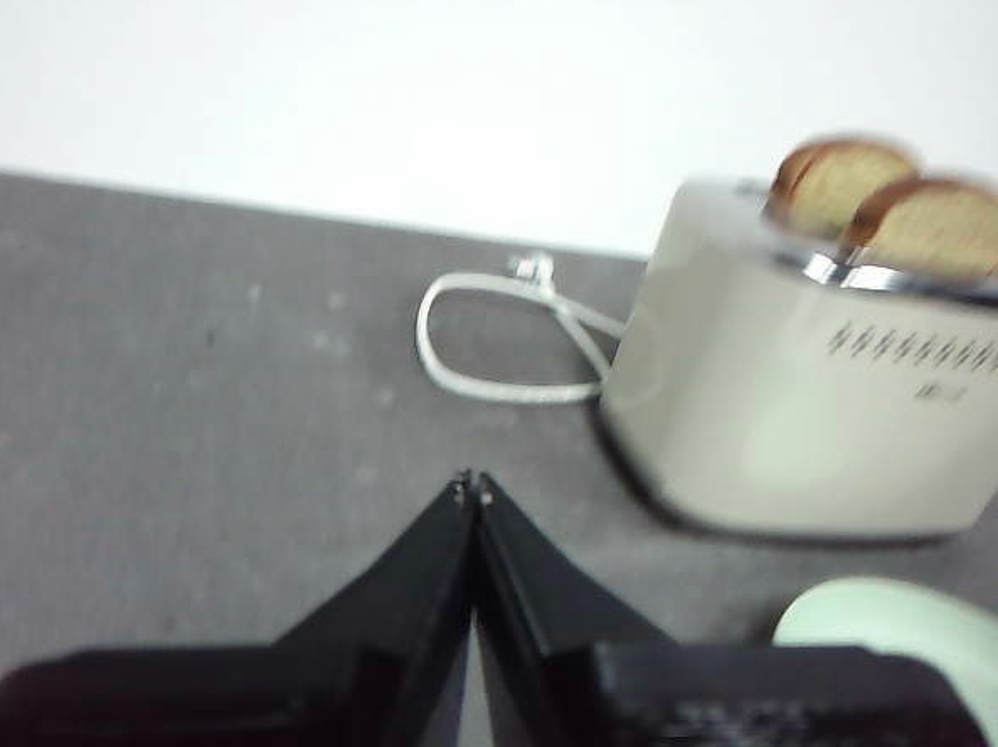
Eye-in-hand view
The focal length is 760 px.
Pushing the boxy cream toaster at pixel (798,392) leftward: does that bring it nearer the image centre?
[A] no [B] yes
B
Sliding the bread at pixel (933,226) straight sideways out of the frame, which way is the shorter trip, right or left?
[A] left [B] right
B
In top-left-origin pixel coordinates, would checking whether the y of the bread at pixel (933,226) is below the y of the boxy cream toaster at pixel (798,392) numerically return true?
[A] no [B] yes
B
